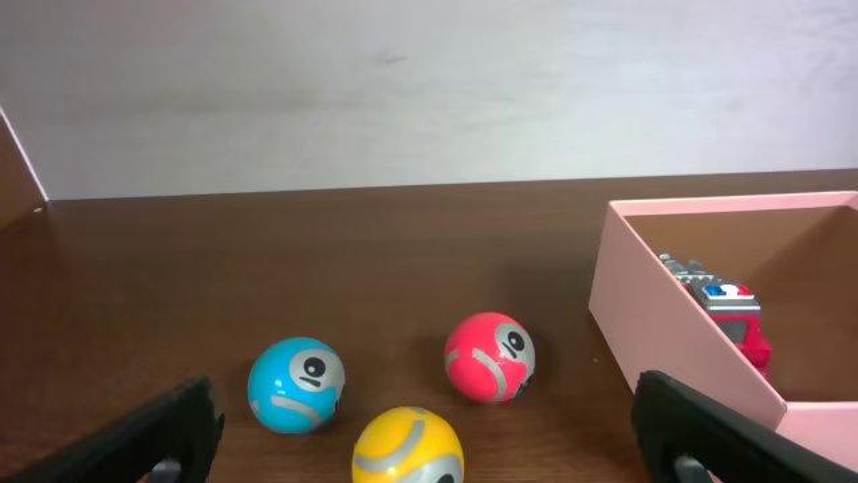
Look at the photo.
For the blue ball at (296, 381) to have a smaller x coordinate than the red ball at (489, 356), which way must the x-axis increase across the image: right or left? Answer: right
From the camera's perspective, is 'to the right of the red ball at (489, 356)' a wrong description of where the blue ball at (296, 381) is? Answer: yes
